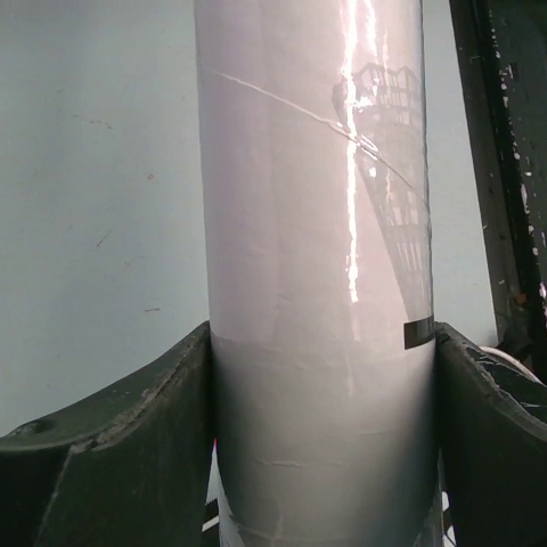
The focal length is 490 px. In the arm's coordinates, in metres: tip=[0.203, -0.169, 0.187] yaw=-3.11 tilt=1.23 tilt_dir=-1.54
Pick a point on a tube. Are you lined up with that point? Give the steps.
Tube: pixel (309, 65)
Spot straight below the gripper: (329, 333)
Gap right in the image ≈ -0.005 m
Gap up in the image ≈ 0.045 m
Image right, in the arm's axes = (cos(yaw), sin(yaw)) = (cos(-3.11), sin(-3.11)) = (-1.000, -0.032)
Image up, in the arm's axes = (-sin(yaw), cos(yaw)) = (0.032, -1.000)
Move = gap right × image right + gap up × image up = -0.005 × (-1.000, -0.032) + 0.045 × (0.032, -1.000) = (0.006, -0.045) m
Target = tip + move = (0.203, -0.169) + (0.006, -0.045) = (0.209, -0.214) m
Length of the move = √(0.006² + (-0.045)²) = 0.045 m
Lined up (within 0.02 m)? 0.045 ≥ 0.02, so no
